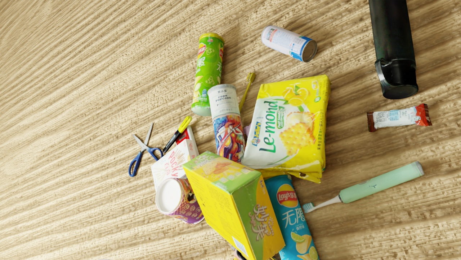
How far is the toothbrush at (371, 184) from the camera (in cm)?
60.9
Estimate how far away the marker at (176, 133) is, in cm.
88.7
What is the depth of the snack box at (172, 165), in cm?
85.4
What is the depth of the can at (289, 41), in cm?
78.2
